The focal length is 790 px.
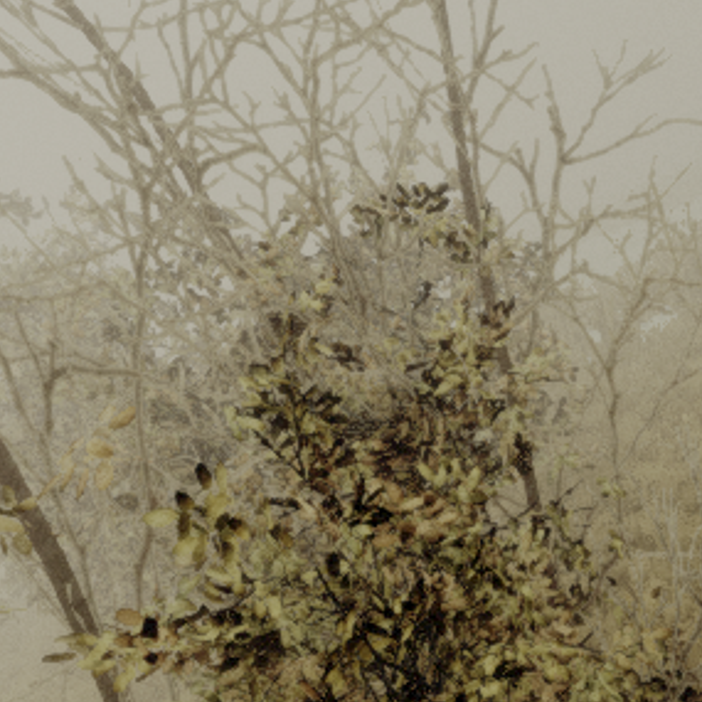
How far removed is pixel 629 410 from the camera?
40.7ft

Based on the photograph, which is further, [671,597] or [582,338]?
[582,338]

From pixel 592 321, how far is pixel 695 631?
11934mm

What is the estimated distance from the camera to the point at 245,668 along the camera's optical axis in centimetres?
284

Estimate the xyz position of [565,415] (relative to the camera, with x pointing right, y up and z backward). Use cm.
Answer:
(271, -79, -955)

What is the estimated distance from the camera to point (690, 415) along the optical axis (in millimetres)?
10582

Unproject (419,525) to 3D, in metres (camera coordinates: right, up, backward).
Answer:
(0.21, -0.48, -2.23)

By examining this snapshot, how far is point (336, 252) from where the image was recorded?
372 cm

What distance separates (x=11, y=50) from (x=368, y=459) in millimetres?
2467

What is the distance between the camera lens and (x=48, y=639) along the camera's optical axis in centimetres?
1494

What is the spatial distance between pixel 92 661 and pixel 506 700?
1817 mm

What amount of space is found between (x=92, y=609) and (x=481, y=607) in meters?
1.85

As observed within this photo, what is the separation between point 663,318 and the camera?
1854cm

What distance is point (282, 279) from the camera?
4219 millimetres

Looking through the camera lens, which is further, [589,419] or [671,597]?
[589,419]

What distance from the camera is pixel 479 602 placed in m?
2.81

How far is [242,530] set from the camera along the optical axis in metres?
2.00

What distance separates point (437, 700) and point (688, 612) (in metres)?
5.24

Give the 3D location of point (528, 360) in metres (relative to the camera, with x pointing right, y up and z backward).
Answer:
(0.98, -0.05, -4.19)

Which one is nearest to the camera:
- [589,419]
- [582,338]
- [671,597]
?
[671,597]

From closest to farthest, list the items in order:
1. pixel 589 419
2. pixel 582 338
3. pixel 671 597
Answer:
pixel 671 597 → pixel 589 419 → pixel 582 338
